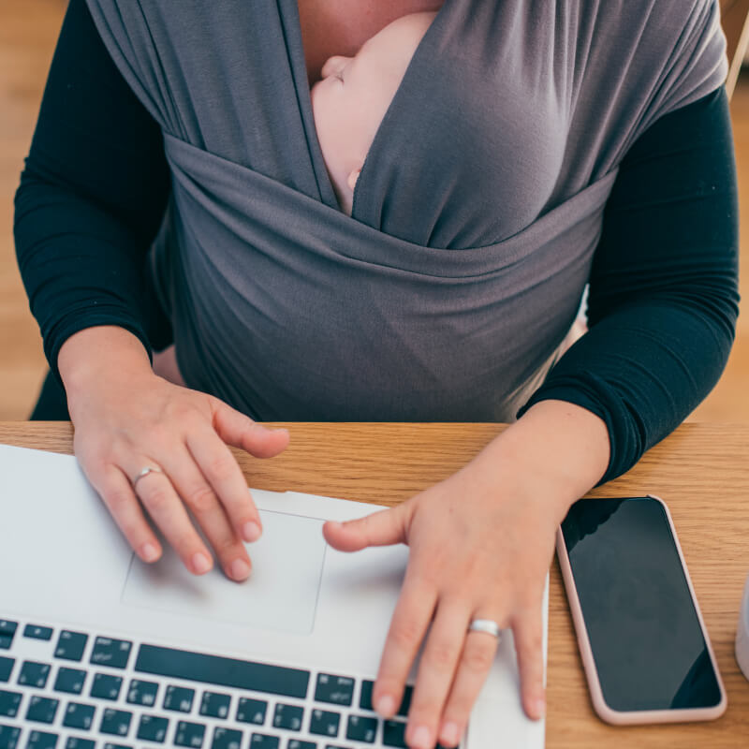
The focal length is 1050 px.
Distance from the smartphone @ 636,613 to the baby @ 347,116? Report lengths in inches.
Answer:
about 14.5 inches
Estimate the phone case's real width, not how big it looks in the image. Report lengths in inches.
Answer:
about 2.8 inches
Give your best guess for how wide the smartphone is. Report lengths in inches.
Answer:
about 2.8 inches
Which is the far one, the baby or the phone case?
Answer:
the baby
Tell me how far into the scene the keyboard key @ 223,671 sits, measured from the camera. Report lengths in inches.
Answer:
about 22.2 inches
